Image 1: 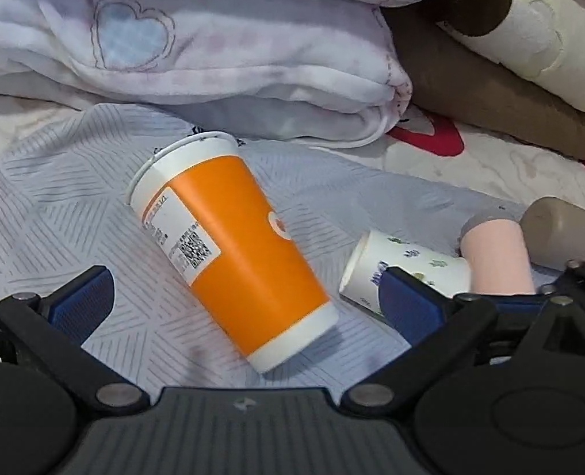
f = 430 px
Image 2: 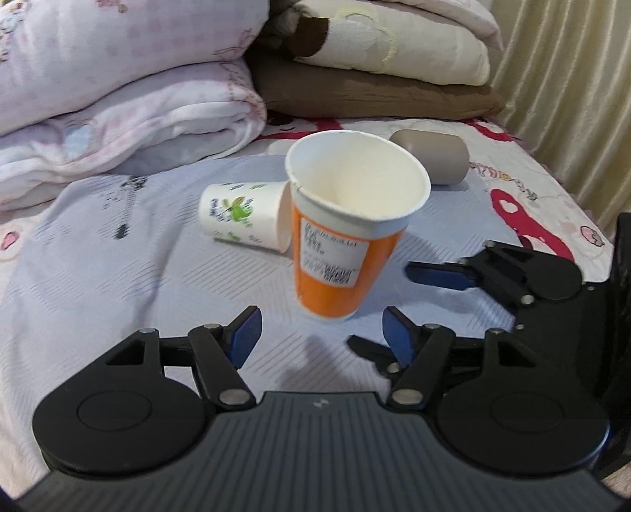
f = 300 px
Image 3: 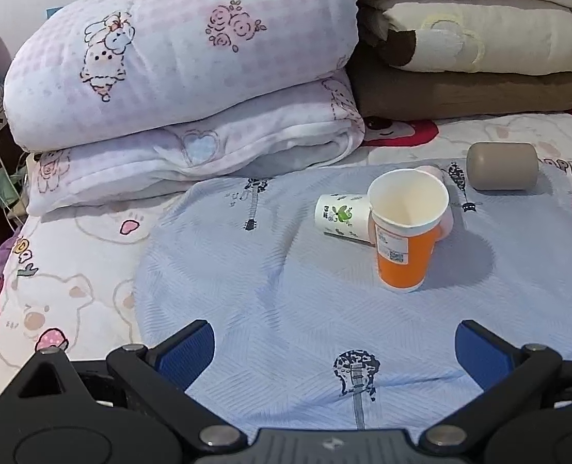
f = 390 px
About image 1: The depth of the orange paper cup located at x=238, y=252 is 0.23 meters.
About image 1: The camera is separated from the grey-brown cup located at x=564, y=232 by 0.39 meters.
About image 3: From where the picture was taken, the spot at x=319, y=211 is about 0.51 meters away.
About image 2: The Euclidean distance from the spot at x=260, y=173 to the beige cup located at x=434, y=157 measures 0.23 meters.
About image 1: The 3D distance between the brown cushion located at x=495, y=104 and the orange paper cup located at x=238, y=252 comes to 0.48 meters.
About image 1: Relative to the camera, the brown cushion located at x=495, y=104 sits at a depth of 0.54 meters.
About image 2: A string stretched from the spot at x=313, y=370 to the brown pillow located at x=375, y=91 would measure 0.51 meters.
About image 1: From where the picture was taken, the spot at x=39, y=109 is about 0.31 meters away.
